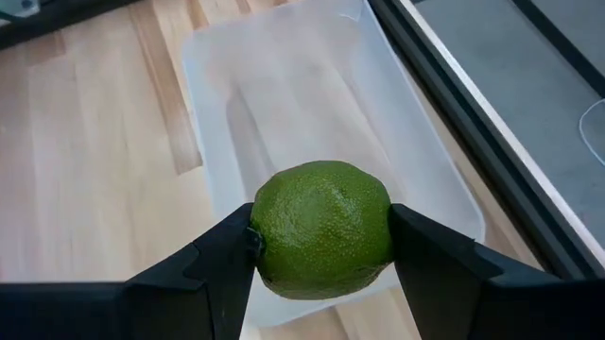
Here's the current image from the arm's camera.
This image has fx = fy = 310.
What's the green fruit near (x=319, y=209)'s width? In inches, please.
About 1.5 inches
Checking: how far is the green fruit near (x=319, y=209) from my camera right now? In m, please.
About 0.088 metres
